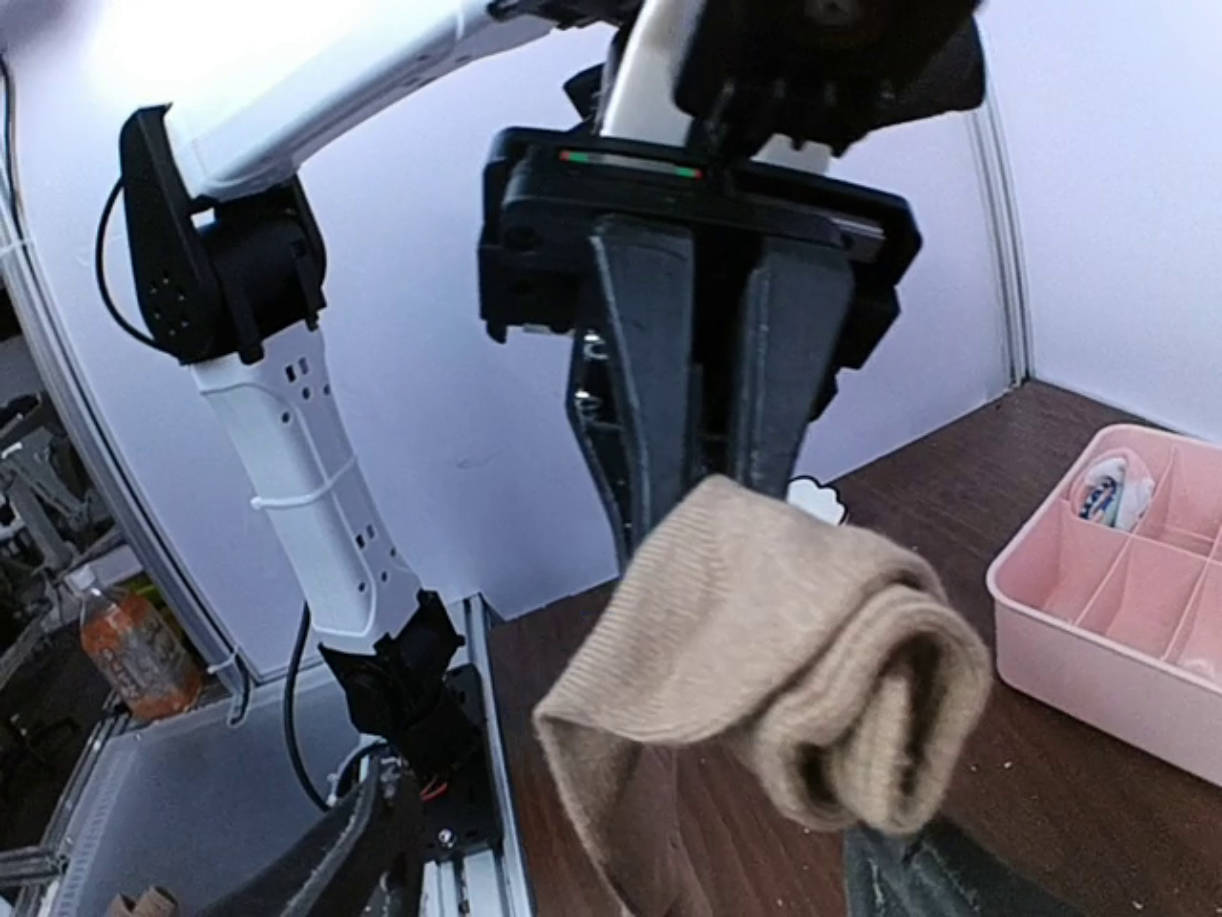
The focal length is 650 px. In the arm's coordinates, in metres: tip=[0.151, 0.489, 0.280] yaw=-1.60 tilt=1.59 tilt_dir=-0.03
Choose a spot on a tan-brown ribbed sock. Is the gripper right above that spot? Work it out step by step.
Tan-brown ribbed sock: at (791, 639)
Spot straight below the gripper: (630, 800)
Error right in the picture ≈ 0.028 m
Error up in the picture ≈ -0.009 m, after correcting for the viewing angle (in raw pixels, the point is above the landing spot)
Picture right, in the arm's axes = (cos(yaw), sin(yaw)) = (cos(-1.60), sin(-1.60)) = (-0.029, -1.000)
Picture up, in the arm's axes = (-sin(yaw), cos(yaw)) = (1.000, -0.029)
Move = error right × picture right + error up × picture up = 0.028 × (-0.029, -1.000) + (-0.009) × (1.000, -0.029) = (-0.010, -0.028) m
New position = tip + move = (0.151, 0.489) + (-0.010, -0.028) = (0.141, 0.461) m
Distance to move = √((-0.010)² + (-0.028)²) = 0.030 m
Lined up (within 0.02 m)? 0.030 ≥ 0.02, so no
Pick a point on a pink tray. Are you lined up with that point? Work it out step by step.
Pink tray: at (1110, 616)
Spot straight below the gripper: (630, 800)
Error right in the picture ≈ 0.274 m
Error up in the picture ≈ 0.213 m
Picture right, in the arm's axes = (cos(yaw), sin(yaw)) = (cos(-1.60), sin(-1.60)) = (-0.029, -1.000)
Picture up, in the arm's axes = (-sin(yaw), cos(yaw)) = (1.000, -0.029)
Move = error right × picture right + error up × picture up = 0.274 × (-0.029, -1.000) + 0.213 × (1.000, -0.029) = (0.205, -0.280) m
New position = tip + move = (0.151, 0.489) + (0.205, -0.280) = (0.356, 0.209) m
Distance to move = √(0.205² + (-0.280)²) = 0.347 m
Lined up (within 0.02 m)? 0.347 ≥ 0.02, so no
